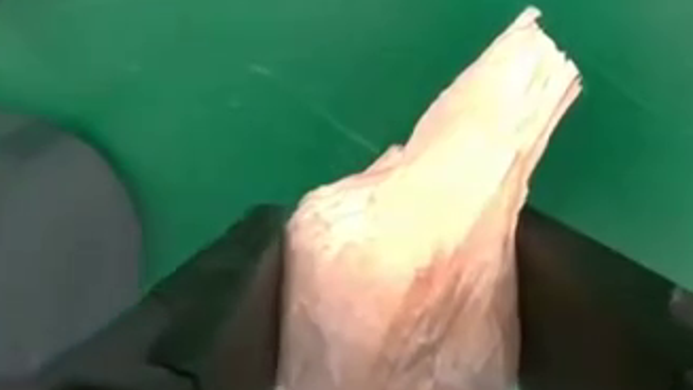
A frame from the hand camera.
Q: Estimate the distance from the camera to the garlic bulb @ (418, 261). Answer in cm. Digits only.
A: 9
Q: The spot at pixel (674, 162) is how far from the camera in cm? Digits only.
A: 11
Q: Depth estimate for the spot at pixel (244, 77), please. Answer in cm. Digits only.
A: 12
